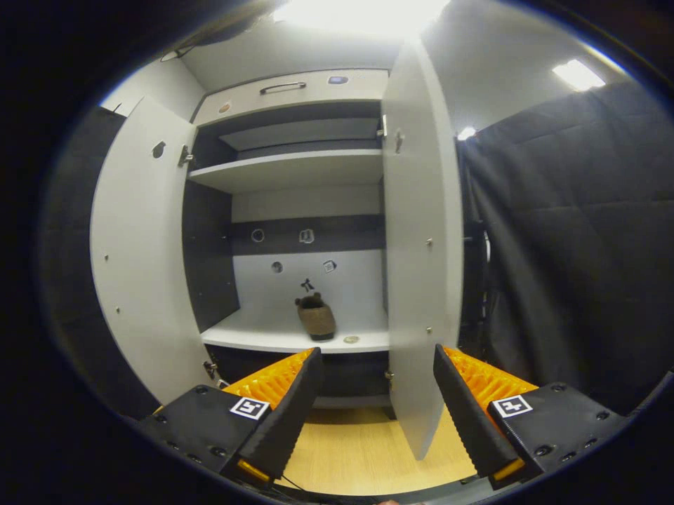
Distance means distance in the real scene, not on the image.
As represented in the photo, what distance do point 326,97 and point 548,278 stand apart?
3.320 ft

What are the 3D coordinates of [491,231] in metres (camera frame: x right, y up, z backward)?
(0.771, 0.131, -0.935)

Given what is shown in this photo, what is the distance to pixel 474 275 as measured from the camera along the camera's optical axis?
0.998 metres

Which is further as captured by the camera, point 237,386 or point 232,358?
point 232,358

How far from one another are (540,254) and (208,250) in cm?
117.3

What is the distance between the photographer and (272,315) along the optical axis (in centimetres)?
64.7

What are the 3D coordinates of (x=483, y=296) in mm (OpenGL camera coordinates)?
(734, -255, -940)

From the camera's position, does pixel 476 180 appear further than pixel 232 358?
Yes

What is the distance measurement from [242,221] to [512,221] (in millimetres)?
1118

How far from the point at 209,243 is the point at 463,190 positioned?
1262 millimetres

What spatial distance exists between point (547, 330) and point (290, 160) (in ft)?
3.542

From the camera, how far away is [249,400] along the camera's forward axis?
72mm

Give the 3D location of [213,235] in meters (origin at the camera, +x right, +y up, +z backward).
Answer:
(-0.375, 0.059, -0.603)

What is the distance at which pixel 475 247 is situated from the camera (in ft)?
3.317

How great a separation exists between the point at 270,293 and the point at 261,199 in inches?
13.98

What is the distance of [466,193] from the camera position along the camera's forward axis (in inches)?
42.49

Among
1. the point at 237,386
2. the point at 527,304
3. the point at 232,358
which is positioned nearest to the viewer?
the point at 237,386

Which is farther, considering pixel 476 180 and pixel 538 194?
pixel 476 180

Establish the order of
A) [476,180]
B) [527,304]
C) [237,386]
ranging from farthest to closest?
[476,180]
[527,304]
[237,386]

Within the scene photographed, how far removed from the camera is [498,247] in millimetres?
876

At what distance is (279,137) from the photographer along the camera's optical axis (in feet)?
1.971

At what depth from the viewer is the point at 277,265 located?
71.5cm

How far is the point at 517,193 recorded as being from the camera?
738mm
